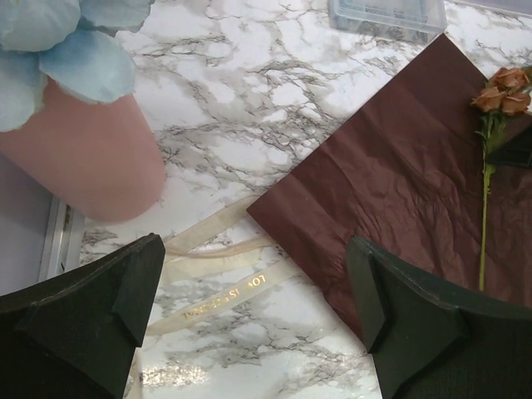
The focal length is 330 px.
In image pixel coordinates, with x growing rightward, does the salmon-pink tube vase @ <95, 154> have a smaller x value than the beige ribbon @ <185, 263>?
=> Yes.
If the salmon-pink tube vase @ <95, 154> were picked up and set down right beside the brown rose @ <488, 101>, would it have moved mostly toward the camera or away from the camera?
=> Away from the camera.
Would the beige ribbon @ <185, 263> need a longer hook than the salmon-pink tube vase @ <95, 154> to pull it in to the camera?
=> Yes.
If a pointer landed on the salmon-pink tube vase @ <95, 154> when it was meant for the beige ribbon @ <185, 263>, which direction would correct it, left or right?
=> Right.
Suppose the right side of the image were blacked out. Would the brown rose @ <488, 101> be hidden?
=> Yes.
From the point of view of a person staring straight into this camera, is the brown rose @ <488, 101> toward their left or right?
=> Left.
